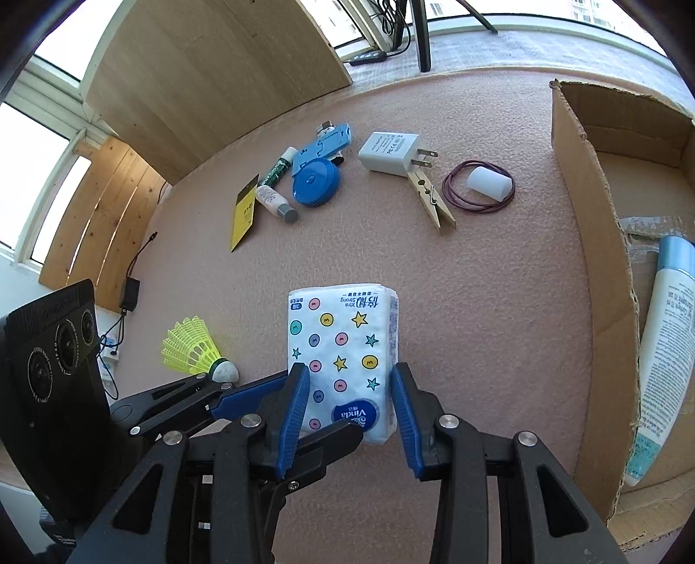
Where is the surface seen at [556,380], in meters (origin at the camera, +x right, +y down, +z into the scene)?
(0.117, 0.045, 0.113)

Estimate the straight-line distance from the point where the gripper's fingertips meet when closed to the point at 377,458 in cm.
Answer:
6.9

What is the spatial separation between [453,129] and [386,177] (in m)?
0.08

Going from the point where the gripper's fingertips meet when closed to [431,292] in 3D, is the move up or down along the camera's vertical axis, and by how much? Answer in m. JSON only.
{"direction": "up", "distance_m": 0.042}

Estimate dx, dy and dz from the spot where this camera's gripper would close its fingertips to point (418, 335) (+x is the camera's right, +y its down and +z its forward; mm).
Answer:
(42, -15, 33)

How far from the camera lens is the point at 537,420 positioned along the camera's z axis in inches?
4.40

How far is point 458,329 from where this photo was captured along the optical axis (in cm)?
15.1

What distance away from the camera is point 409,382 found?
10.1 cm

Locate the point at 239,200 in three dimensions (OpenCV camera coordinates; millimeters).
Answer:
(-145, -135, 318)

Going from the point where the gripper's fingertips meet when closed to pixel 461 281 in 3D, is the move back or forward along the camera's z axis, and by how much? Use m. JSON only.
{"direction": "forward", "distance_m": 0.029}

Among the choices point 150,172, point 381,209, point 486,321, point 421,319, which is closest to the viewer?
point 486,321

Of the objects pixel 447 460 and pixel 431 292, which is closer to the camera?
pixel 447 460

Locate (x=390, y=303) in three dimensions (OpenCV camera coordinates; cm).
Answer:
(1.9, 0.1, 11.9)

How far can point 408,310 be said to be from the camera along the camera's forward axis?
6.70 inches

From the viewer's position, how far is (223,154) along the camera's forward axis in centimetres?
43.2

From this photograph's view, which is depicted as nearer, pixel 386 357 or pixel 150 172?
pixel 386 357

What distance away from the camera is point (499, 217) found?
0.508ft

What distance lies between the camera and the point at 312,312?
0.13m

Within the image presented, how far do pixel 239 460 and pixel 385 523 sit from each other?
137 millimetres

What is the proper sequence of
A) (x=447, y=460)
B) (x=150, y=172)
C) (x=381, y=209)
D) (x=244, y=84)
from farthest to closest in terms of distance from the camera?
(x=150, y=172), (x=244, y=84), (x=381, y=209), (x=447, y=460)

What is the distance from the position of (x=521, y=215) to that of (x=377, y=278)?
112mm

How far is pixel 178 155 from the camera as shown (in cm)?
46.2

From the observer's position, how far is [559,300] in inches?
4.84

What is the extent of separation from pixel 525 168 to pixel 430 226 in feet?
0.30

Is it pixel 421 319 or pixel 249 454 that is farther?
pixel 421 319

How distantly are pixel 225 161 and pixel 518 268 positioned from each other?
1.601 ft

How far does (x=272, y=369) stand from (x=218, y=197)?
0.997 feet
